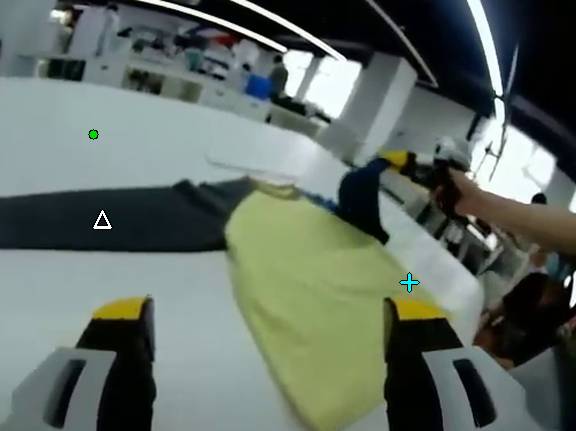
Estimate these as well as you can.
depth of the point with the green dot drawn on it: 34.8 cm
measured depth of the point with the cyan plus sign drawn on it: 41.3 cm
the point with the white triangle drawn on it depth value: 21.5 cm
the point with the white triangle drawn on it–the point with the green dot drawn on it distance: 27.5 cm
